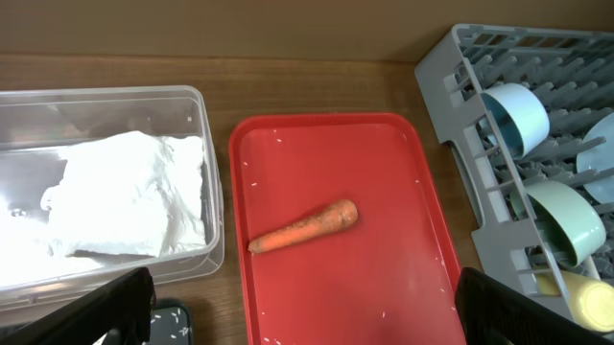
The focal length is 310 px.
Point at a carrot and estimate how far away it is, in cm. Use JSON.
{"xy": [338, 217], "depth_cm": 39.7}
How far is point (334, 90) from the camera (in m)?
0.517
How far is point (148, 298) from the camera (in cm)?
9.3
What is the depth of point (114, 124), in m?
0.363
